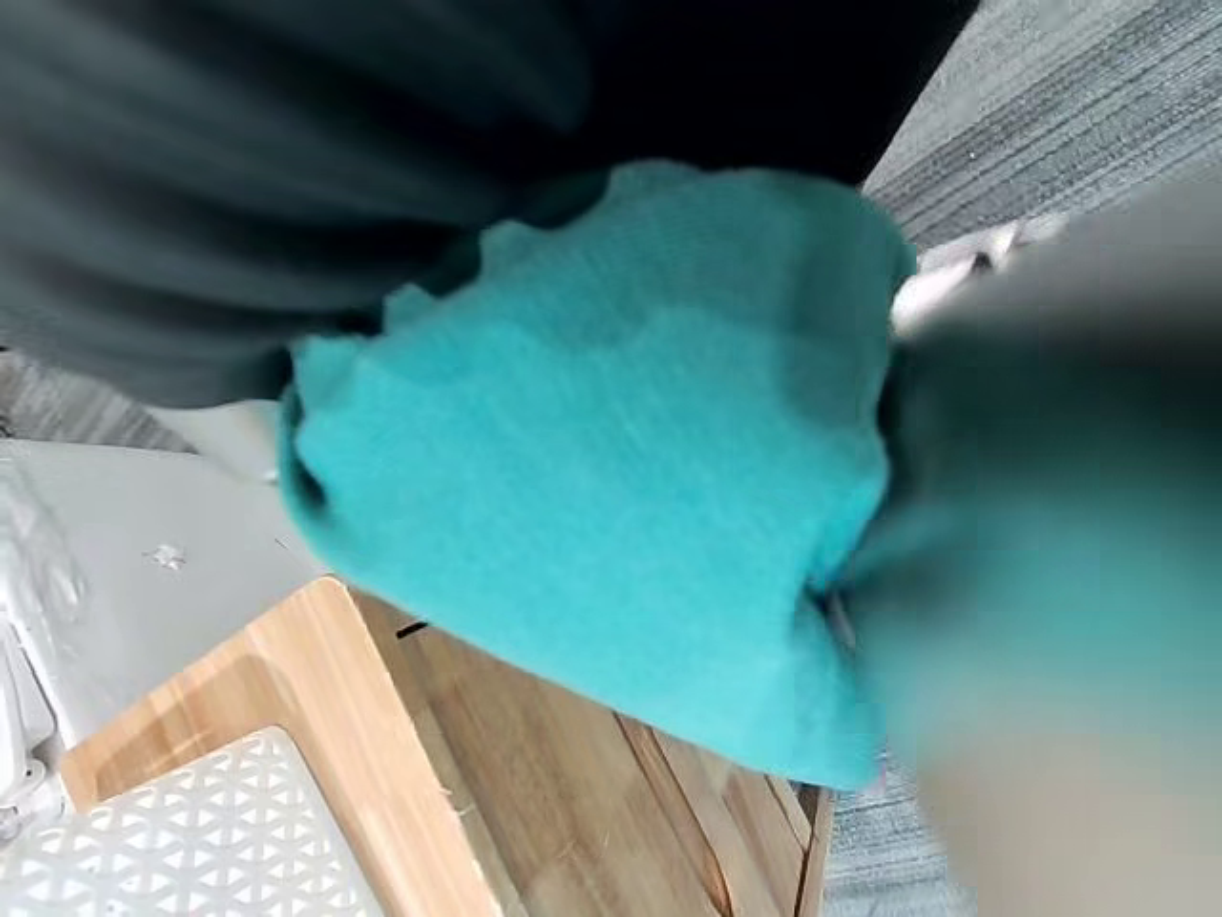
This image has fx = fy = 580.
[request] Taking the teal cloth at 596,457 as the fixed target, in which direction, right or left, must the black cloth at 231,172 travel within the frame?
[reply] Right.
[request] From the teal cloth at 596,457, which vertical direction in the image leads to the black cloth at 231,172? Say up or down.
[reply] Up.
[request] Is the teal cloth at 596,457 too wide to fit between gripper fingers that open to 100 millimetres?
[reply] No.
